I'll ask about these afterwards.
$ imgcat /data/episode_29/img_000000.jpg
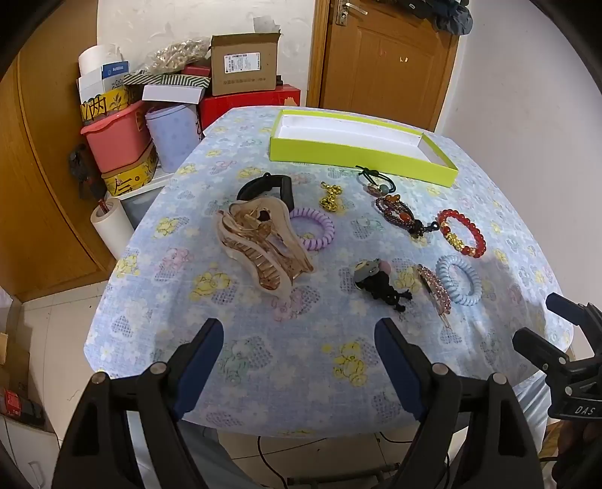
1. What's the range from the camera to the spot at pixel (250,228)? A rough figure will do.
0.15m.
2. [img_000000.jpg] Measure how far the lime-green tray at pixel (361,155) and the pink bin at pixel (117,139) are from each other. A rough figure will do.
0.78m.
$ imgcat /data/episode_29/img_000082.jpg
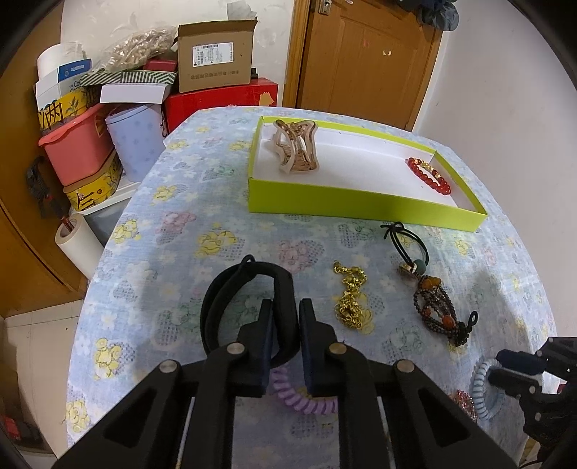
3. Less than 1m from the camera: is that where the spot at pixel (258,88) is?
Yep.
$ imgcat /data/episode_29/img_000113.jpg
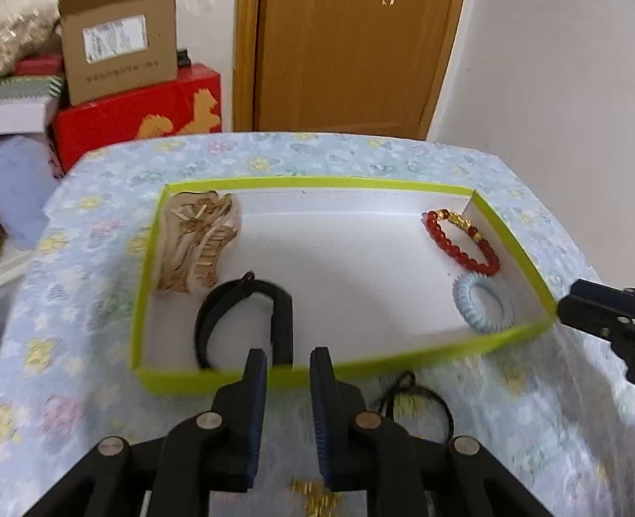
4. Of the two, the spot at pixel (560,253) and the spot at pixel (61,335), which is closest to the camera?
The spot at pixel (61,335).
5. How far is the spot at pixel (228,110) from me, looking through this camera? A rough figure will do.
0.87m.
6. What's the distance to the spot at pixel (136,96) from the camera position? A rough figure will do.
0.55m.
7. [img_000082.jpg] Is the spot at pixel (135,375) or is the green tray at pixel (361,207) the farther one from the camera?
The green tray at pixel (361,207).
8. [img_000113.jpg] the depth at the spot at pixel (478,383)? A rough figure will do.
0.18m.
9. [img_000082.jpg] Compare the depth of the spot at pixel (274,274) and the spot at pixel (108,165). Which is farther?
The spot at pixel (108,165).
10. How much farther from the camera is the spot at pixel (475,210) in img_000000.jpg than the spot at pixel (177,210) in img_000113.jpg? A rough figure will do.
0.08m.
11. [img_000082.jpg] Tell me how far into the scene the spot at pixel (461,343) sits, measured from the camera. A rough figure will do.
0.12m.
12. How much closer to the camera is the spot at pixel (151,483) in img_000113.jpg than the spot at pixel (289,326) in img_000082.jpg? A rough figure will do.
0.04m.
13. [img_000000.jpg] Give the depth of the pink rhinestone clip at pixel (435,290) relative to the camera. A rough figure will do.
0.17m.
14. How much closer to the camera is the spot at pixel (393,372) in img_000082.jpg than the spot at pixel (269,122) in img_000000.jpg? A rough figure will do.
0.33m.
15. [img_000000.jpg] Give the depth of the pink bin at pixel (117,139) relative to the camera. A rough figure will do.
0.52m.
